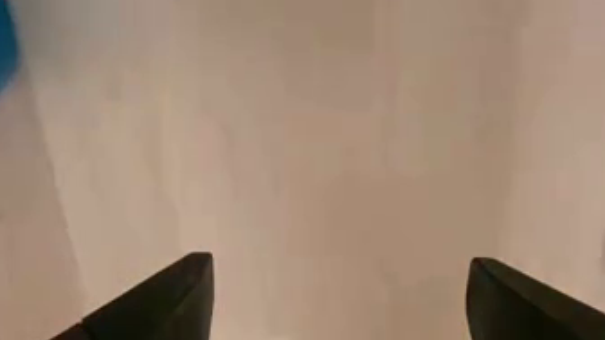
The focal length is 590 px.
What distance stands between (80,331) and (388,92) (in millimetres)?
180

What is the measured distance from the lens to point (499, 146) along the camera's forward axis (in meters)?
0.24

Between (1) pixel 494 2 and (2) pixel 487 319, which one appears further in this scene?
(1) pixel 494 2

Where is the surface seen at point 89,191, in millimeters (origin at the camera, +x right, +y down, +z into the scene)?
(-90, 9, 243)

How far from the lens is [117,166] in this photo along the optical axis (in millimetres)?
240

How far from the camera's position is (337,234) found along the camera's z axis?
0.26 metres

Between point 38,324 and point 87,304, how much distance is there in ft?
0.09

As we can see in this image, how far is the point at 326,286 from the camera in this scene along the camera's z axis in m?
0.27

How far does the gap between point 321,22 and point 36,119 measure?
119 mm

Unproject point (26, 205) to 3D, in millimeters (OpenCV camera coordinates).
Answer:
(-118, 15, 245)

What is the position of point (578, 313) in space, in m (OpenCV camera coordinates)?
(0.038, 0.020, 0.079)

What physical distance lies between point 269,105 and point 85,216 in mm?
93

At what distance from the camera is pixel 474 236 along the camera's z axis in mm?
261

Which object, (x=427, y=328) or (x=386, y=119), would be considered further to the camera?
(x=427, y=328)

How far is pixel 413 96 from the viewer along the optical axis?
0.770ft

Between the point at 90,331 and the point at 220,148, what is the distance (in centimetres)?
16.9

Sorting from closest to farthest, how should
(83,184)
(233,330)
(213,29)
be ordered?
(213,29), (83,184), (233,330)

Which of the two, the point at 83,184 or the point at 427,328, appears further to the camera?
the point at 427,328

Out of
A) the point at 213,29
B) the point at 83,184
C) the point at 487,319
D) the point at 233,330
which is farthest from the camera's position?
the point at 233,330

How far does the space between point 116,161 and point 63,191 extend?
0.03 metres

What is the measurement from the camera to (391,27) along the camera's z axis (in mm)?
224

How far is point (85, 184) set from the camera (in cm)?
24.2

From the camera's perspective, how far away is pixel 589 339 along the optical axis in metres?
0.07
